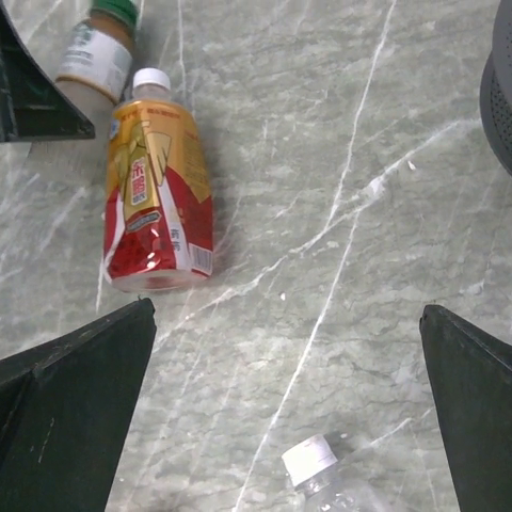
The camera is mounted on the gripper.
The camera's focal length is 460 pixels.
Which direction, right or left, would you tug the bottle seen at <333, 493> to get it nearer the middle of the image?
Left
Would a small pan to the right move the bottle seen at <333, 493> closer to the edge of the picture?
No
